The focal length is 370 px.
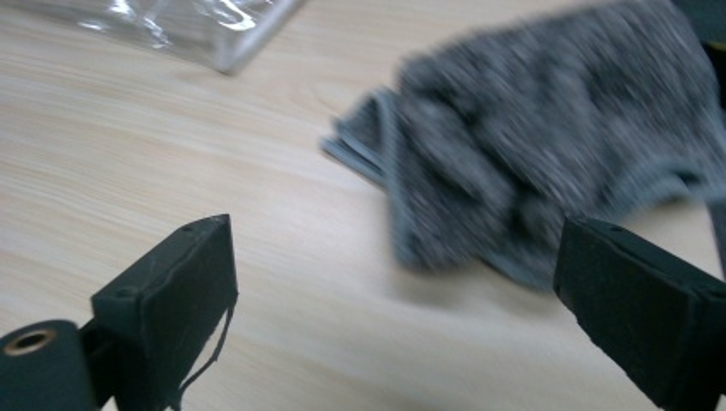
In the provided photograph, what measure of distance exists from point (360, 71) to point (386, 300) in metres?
0.15

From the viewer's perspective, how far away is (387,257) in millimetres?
165

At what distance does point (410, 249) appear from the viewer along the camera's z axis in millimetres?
141

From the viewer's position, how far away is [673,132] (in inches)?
6.68

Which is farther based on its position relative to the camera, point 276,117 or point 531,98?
point 276,117

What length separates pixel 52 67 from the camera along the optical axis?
0.817ft

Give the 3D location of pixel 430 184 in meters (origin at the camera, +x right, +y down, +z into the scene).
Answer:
(0.030, -0.009, 0.161)

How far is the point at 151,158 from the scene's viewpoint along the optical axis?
0.20 m

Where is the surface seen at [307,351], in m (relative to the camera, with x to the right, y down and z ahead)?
(-0.021, 0.057, 0.144)

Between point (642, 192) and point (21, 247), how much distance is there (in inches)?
10.92

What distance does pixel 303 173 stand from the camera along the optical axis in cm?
19.2

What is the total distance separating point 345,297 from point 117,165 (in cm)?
14.5

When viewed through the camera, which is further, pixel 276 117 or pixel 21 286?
pixel 276 117

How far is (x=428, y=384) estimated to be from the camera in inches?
5.35

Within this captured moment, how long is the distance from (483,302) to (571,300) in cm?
6.7

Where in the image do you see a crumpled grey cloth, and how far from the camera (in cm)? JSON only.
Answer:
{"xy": [547, 154], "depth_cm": 14.0}

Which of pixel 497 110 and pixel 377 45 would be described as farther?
pixel 377 45

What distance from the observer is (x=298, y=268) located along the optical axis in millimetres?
163
